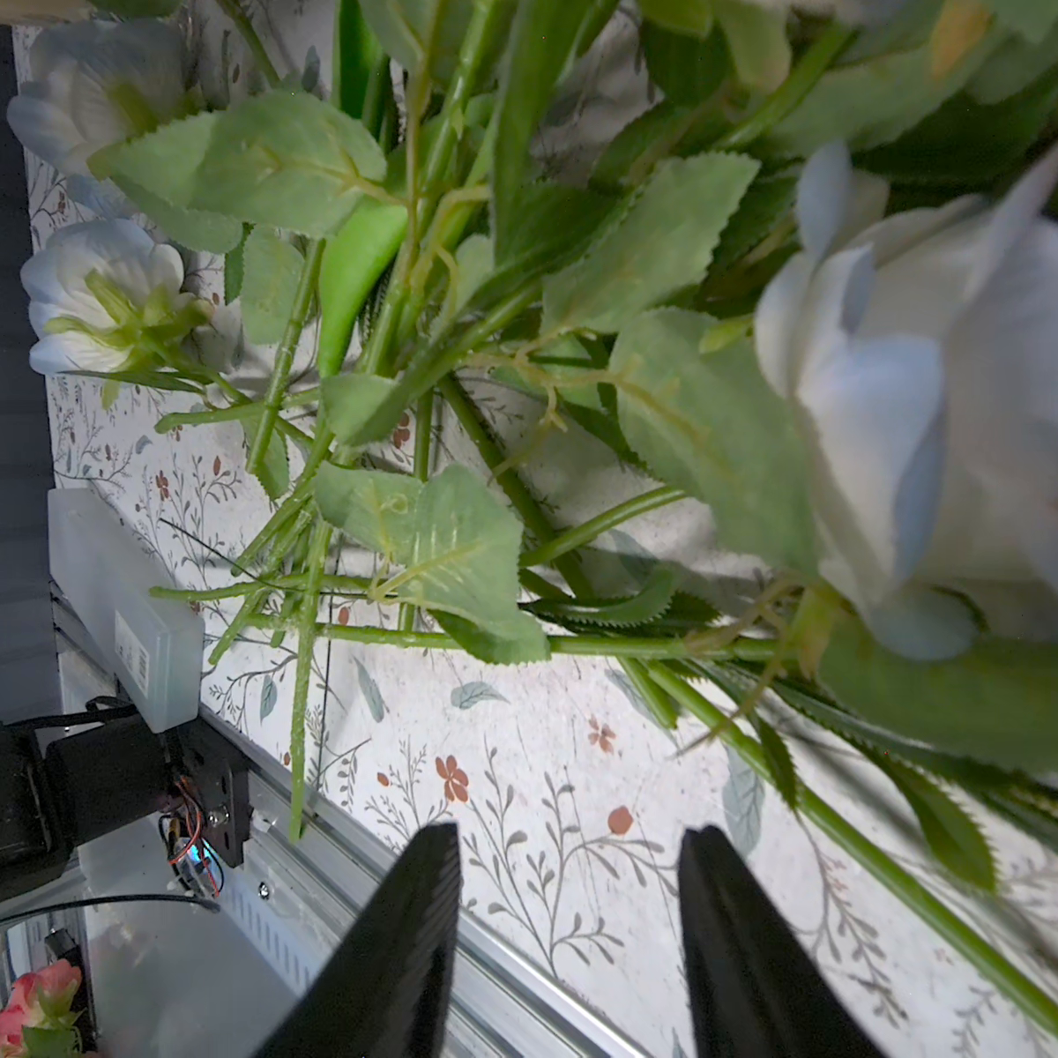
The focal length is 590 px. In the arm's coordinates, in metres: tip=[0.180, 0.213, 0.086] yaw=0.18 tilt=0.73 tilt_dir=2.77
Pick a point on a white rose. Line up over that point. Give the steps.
White rose: pixel (984, 431)
Spot straight below the gripper: (738, 713)
Offset right in the image: about 0.049 m
Offset up in the image: about 0.063 m
Image right, in the arm's axes = (cos(yaw), sin(yaw)) = (cos(0.18), sin(0.18)) = (0.984, 0.179)
Image up, in the arm's axes = (-sin(yaw), cos(yaw)) = (-0.179, 0.984)
Move = offset right * image right + offset up * image up = 0.049 * (0.984, 0.179) + 0.063 * (-0.179, 0.984) = (0.037, 0.071) m
New position = tip + move = (0.180, 0.213) + (0.037, 0.071) = (0.217, 0.284) m
Length of the move = sqrt(0.037^2 + 0.071^2) = 0.080 m
Lined up already (within 0.02 m)? 0.080 >= 0.02, so no
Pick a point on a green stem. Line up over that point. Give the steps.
Green stem: pixel (591, 531)
Spot straight below the gripper: (738, 713)
Offset right in the image: about -0.044 m
Offset up in the image: about 0.039 m
Image right, in the arm's axes = (cos(yaw), sin(yaw)) = (cos(0.18), sin(0.18)) = (0.984, 0.179)
Image up, in the arm's axes = (-sin(yaw), cos(yaw)) = (-0.179, 0.984)
Move = offset right * image right + offset up * image up = -0.044 * (0.984, 0.179) + 0.039 * (-0.179, 0.984) = (-0.050, 0.030) m
New position = tip + move = (0.180, 0.213) + (-0.050, 0.030) = (0.130, 0.243) m
Length of the move = sqrt((-0.050)^2 + 0.030^2) = 0.058 m
Lined up already (within 0.02 m)? 0.058 >= 0.02, so no
